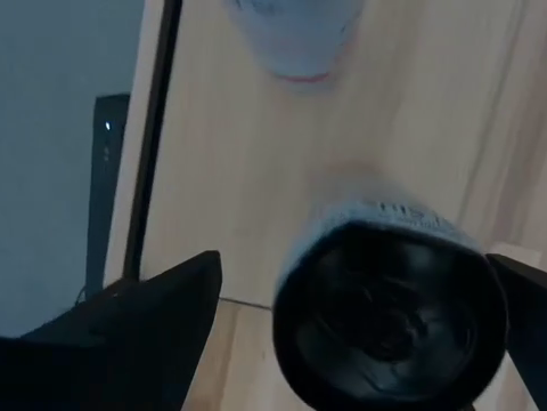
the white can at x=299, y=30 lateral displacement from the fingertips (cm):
left: 1.9
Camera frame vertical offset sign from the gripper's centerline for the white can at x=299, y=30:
up
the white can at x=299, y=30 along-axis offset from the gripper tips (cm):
2.9
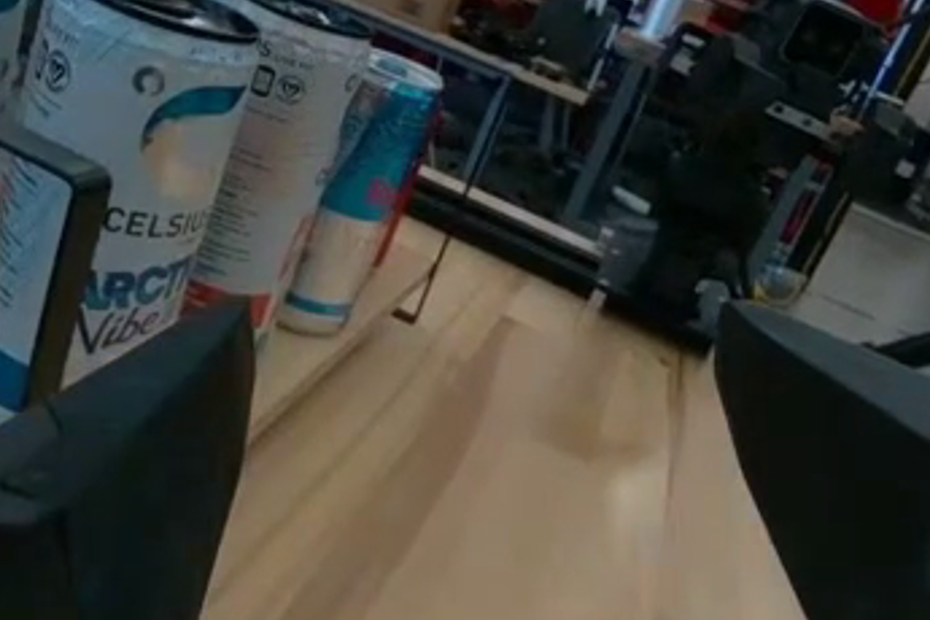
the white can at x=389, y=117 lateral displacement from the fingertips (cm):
left: 2.9
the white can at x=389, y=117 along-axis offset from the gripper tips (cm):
28.6
